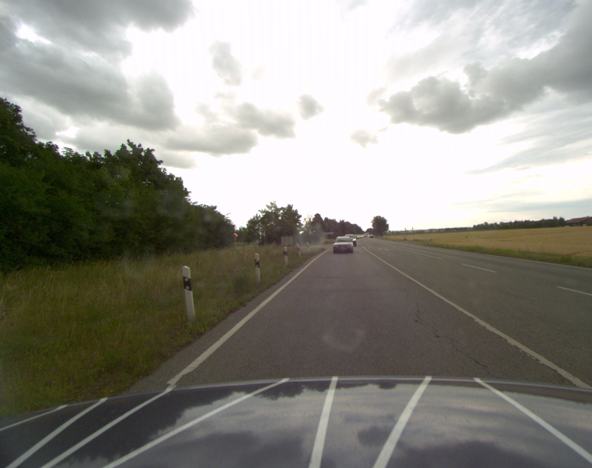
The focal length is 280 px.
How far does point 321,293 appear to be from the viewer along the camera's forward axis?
787 cm

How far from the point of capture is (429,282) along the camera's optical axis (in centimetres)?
868

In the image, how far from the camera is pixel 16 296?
813 cm

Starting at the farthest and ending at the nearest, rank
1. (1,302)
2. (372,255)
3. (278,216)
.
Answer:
(278,216) → (372,255) → (1,302)

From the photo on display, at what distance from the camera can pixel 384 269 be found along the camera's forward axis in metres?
12.2

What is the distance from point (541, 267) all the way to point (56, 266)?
72.9 ft

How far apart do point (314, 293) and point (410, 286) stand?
3.00 m

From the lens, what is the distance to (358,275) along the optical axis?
35.4ft

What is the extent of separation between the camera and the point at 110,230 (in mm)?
17472

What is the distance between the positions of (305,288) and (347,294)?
5.41 feet

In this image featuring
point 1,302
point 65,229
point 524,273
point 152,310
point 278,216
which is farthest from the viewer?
point 278,216

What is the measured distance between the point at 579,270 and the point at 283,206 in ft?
180

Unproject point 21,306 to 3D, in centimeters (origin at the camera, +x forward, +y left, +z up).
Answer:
(669, 560, -152)

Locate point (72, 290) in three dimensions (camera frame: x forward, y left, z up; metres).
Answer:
(8.71, 6.08, -1.58)

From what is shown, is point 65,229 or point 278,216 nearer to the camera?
point 65,229

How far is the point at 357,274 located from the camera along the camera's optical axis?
36.8 ft

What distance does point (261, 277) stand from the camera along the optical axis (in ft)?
35.2

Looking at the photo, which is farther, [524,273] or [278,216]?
[278,216]

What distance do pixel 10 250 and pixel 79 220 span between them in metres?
2.39

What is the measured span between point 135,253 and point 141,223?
201cm

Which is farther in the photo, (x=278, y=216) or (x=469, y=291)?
(x=278, y=216)

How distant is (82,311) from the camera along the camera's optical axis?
22.1 feet

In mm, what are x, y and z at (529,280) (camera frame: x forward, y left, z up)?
(8213, -7924, -1550)
